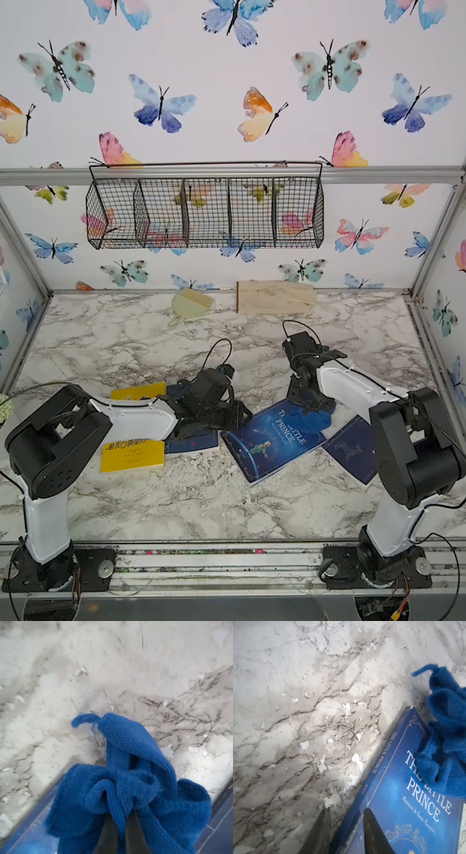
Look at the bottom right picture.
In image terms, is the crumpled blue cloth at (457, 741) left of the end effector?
No.
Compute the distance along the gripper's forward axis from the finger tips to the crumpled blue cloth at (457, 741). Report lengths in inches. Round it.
2 in.
